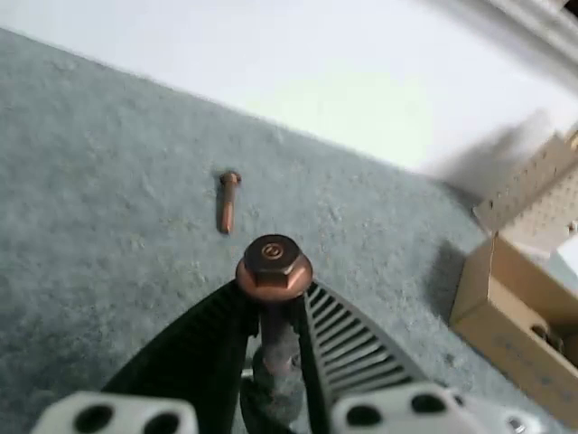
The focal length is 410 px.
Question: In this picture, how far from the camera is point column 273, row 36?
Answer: 17.4 in

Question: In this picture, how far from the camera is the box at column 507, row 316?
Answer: 14.3 in

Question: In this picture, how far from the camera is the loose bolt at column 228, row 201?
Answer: 14.4 in

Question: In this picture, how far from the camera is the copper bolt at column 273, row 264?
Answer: 4.3 in

